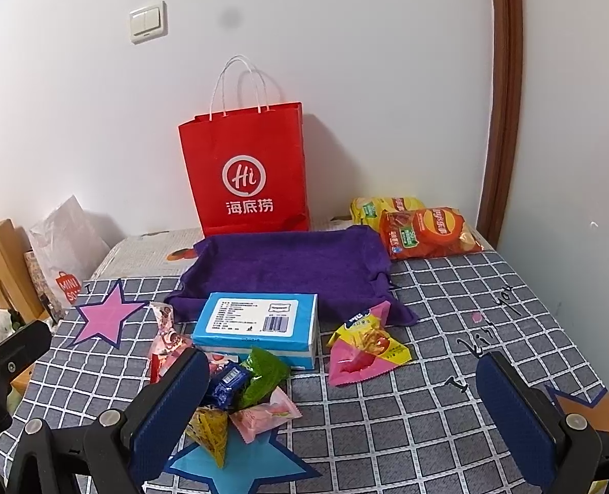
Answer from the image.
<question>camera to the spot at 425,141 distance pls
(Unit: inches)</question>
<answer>26.5</answer>
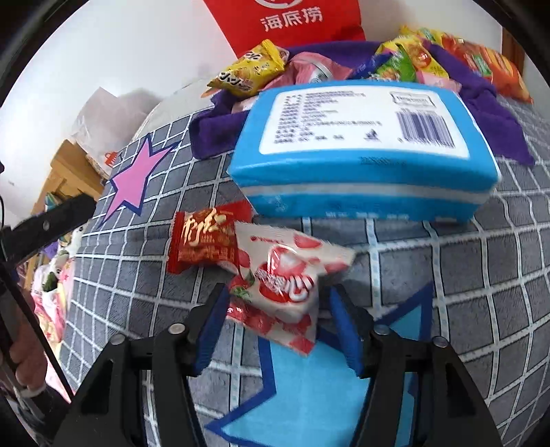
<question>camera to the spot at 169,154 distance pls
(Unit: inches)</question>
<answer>9.9</answer>
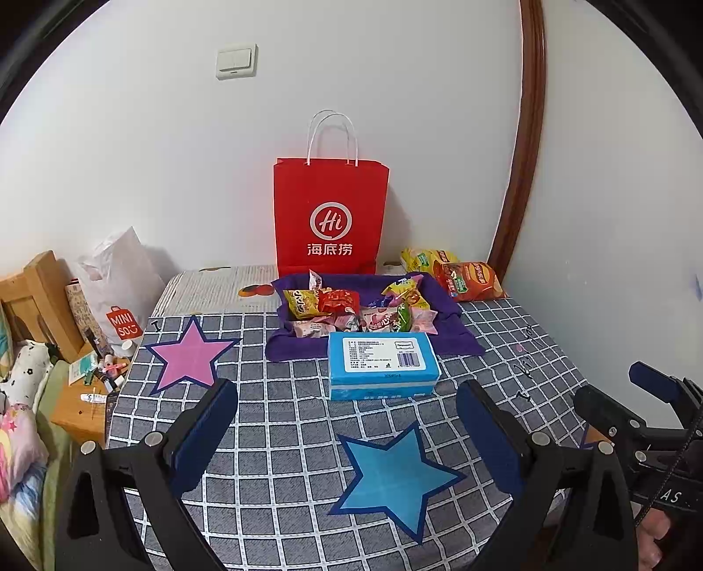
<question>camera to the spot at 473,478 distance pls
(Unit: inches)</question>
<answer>10.7</answer>
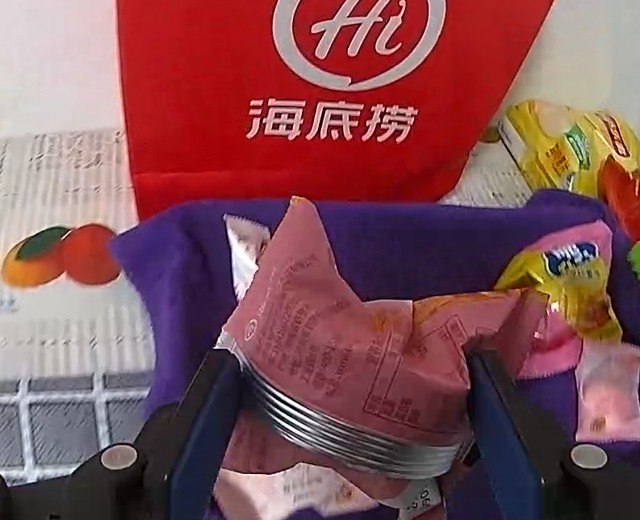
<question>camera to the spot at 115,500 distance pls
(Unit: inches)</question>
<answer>2.6</answer>
